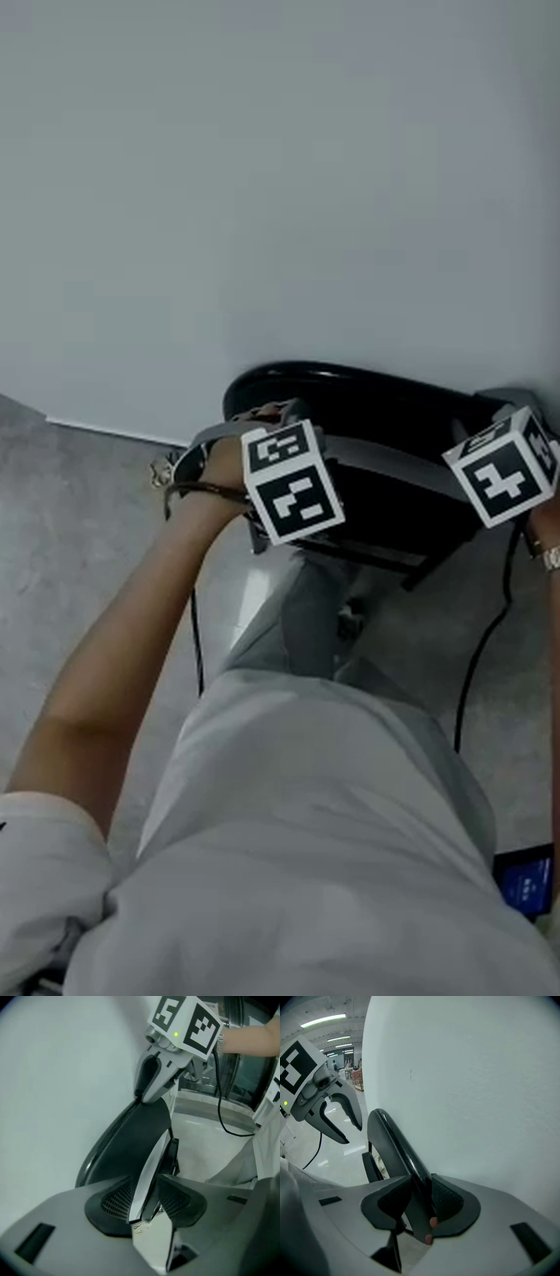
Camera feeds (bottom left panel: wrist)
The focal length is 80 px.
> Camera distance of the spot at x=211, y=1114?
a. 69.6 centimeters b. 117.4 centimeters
b.
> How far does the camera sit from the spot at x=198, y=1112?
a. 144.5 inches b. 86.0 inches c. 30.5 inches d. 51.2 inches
d.
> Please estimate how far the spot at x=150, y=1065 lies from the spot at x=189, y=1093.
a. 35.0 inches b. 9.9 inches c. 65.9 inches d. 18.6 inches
c.
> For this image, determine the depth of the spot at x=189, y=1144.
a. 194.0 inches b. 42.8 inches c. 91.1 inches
b.
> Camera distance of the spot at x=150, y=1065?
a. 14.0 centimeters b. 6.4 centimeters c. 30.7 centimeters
a.
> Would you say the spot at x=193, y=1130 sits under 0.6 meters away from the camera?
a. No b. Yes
a.
